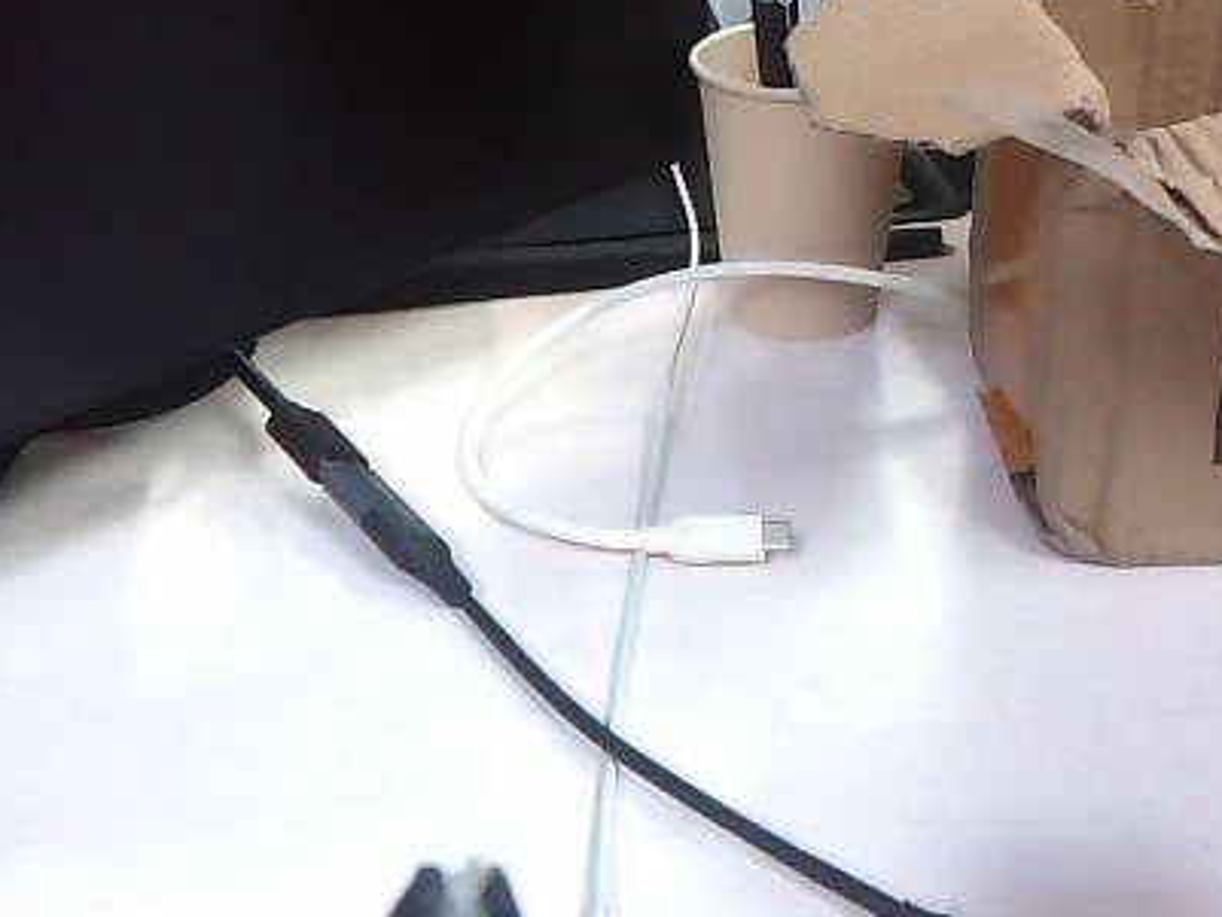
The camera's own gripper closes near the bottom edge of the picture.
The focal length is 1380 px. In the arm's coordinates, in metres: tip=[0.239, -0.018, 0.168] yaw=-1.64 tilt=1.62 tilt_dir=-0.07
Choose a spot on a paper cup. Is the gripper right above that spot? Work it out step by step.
Paper cup: pixel (790, 187)
Going straight down, the gripper lands: below the picture
Offset right in the picture ≈ 0.062 m
Offset up in the picture ≈ 0.360 m
Picture right, in the arm's axes = (cos(yaw), sin(yaw)) = (cos(-1.64), sin(-1.64)) = (-0.069, -0.998)
Picture up, in the arm's axes = (-sin(yaw), cos(yaw)) = (0.998, -0.069)
Move = offset right · picture right + offset up · picture up = 0.062 · (-0.069, -0.998) + 0.360 · (0.998, -0.069) = (0.355, -0.087) m
Target = tip + move = (0.239, -0.018) + (0.355, -0.087) = (0.594, -0.105) m
Length of the move = √(0.355² + (-0.087)²) = 0.366 m
Lined up (within 0.02 m)? 0.366 ≥ 0.02, so no
